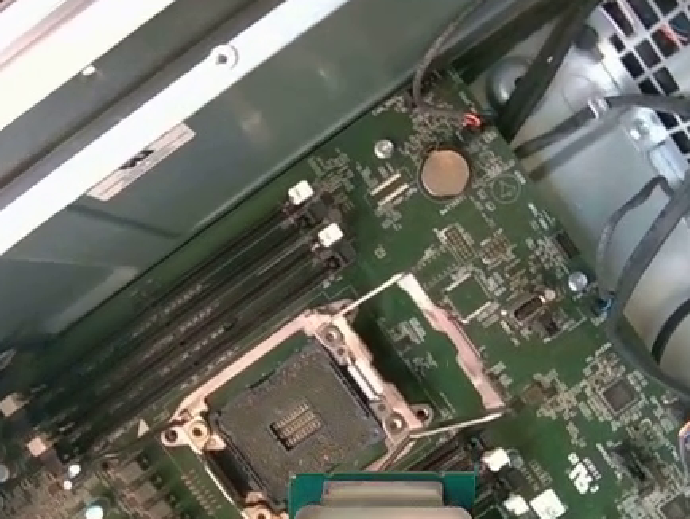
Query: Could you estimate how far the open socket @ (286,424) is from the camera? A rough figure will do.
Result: About 27 cm
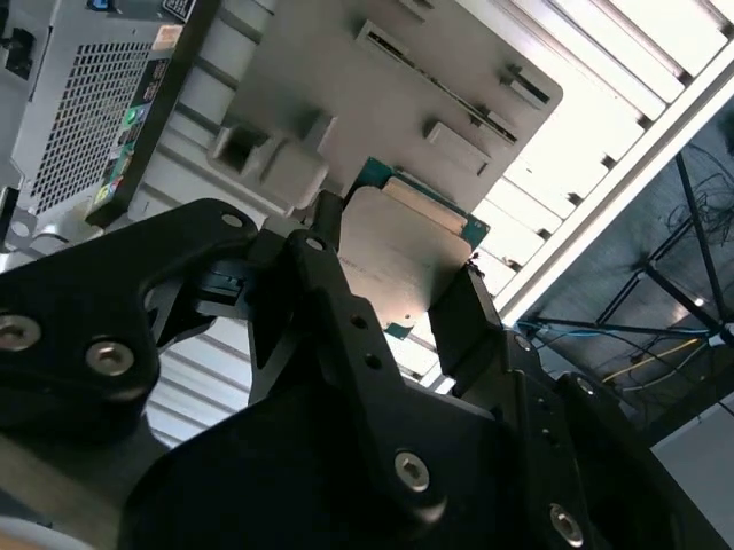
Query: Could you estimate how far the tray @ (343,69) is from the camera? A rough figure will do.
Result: About 35 cm
